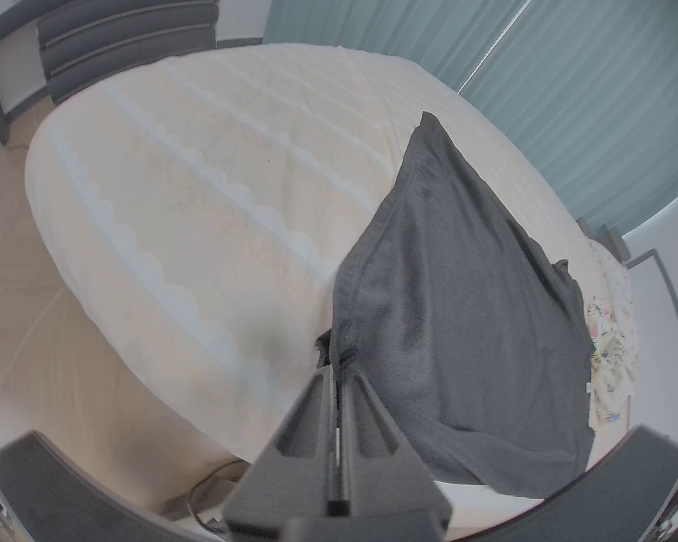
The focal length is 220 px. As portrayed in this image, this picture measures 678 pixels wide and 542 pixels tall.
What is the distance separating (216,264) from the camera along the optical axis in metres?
0.116

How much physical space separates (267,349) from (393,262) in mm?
103

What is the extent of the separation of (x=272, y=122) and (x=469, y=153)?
0.392 meters

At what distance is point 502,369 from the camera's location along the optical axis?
0.161m

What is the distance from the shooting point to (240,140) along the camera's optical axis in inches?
6.31

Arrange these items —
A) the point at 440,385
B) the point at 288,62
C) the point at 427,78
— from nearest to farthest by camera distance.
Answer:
the point at 440,385 < the point at 288,62 < the point at 427,78

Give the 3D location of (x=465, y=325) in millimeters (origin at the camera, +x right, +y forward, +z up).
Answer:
(104, 164, -46)

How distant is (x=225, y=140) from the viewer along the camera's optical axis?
0.508 ft

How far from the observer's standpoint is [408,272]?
0.518ft

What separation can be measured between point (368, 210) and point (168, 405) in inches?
7.52

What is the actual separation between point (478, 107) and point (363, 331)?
1.681 meters

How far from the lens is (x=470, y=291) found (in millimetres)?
182

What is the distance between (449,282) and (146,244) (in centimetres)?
22.2

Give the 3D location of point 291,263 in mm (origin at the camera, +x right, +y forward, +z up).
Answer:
(-29, 134, 5)

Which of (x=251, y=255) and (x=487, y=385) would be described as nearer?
(x=251, y=255)

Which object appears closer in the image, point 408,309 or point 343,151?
point 408,309

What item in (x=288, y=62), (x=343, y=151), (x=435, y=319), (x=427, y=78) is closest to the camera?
(x=435, y=319)

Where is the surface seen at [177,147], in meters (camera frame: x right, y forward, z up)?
(-0.130, 0.134, 0.098)

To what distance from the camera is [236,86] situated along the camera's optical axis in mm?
195

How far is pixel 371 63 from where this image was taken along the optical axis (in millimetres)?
465

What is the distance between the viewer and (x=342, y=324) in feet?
0.400

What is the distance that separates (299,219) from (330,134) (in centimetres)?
12.7

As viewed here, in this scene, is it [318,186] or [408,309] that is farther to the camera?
[318,186]
